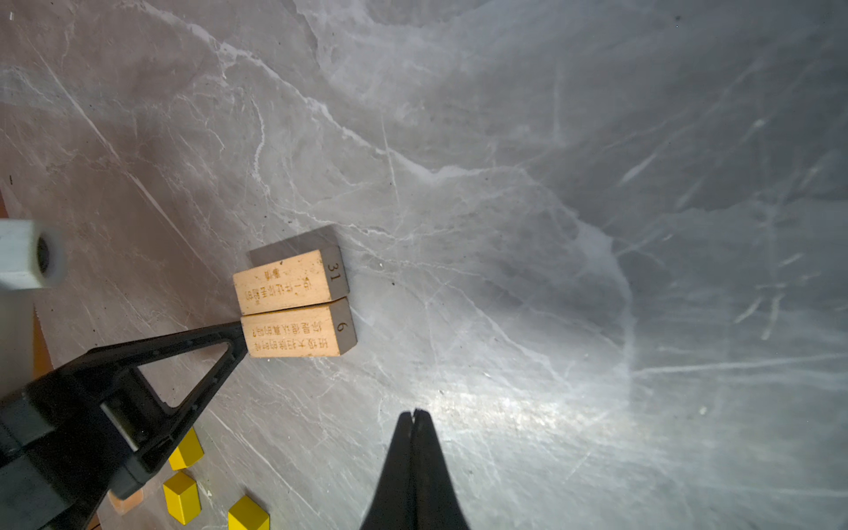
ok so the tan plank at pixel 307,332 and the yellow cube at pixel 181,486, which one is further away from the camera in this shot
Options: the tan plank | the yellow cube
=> the yellow cube
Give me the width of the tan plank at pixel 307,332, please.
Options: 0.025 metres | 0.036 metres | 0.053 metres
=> 0.025 metres
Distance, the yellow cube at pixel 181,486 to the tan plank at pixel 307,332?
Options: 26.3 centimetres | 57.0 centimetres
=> 26.3 centimetres
